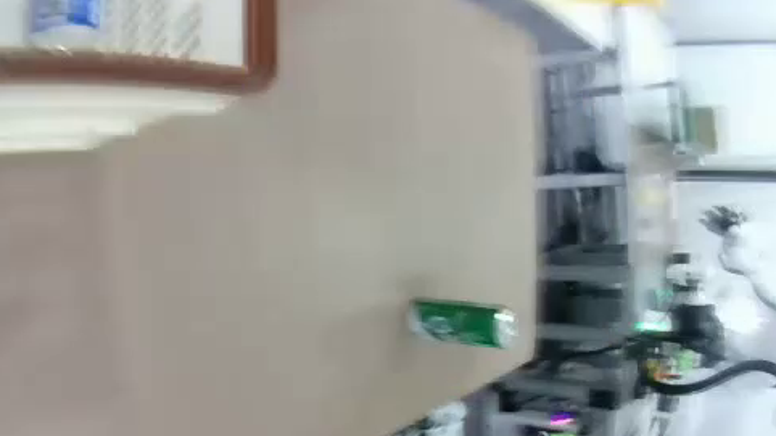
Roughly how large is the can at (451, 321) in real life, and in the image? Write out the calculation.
Real size: about 13.6 cm
Opposite edges: (409, 315), (517, 331)
Apparent size = sqrt((517 - 409)^2 + (331 - 315)^2) = 109 px
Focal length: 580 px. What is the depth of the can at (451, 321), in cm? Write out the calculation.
Distance = focal length * real size / apparent size = 580 * 13.6 / 109 = 72.4 cm
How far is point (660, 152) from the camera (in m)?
2.49
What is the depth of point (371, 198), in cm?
65.6
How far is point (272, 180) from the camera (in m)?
0.54
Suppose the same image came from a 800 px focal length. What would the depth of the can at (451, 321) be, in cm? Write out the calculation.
Distance = focal length * real size / apparent size = 800 * 13.6 / 109 = 99.8 cm
